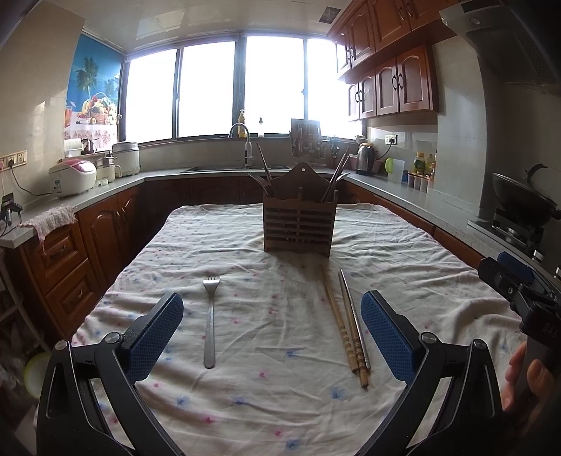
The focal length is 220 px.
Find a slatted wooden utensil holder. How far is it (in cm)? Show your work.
Position in the image: (297, 223)
Endpoints: (295, 252), (303, 163)
Size in the image = √((303 - 295)² + (252 - 163)²) = 89 px
Real size ≈ 19.2 cm
Distance = focal length · real size / size in the image = 220 · 19.2 / 89 = 47.5 cm
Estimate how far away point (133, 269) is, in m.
0.367
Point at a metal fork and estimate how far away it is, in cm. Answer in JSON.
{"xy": [211, 282], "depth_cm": 33.3}
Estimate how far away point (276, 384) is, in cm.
18.1
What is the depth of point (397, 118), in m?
1.189
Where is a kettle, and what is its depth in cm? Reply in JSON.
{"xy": [367, 152], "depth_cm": 141.5}
